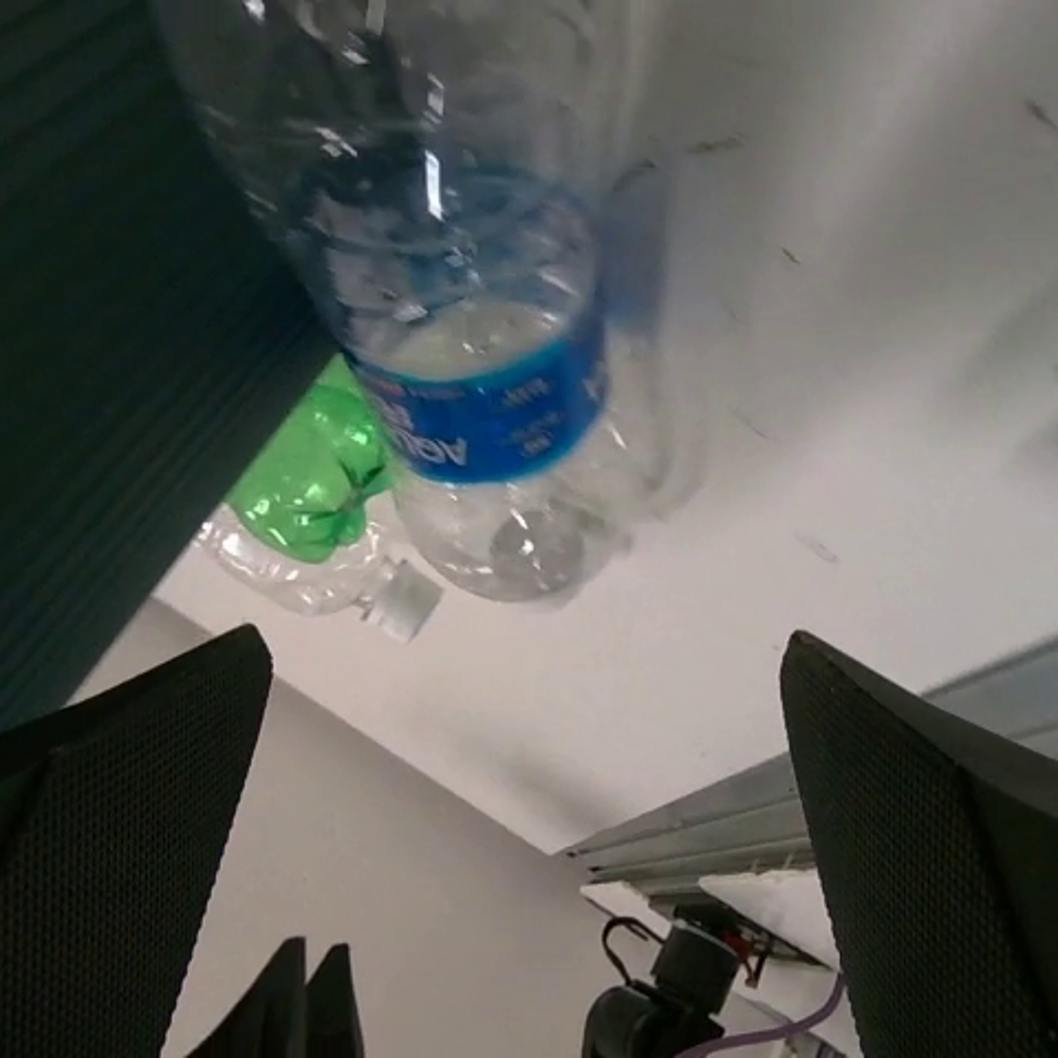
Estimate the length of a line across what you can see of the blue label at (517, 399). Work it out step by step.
True span ~ 4.9 cm
Edges: (386, 427), (606, 381)
Apparent span = sqrt((606 - 386)**2 + (427 - 381)**2) = 225 px
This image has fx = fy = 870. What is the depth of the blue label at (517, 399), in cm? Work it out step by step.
Distance from the camera = focal length * true span / apparent span = 870 * 4.9 / 225 = 18.9 cm
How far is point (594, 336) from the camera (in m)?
0.180
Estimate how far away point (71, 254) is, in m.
0.142
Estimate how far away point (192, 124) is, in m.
0.156
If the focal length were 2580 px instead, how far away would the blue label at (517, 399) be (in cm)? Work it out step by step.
Distance from the camera = focal length * true span / apparent span = 2580 * 4.9 / 225 = 56.2 cm
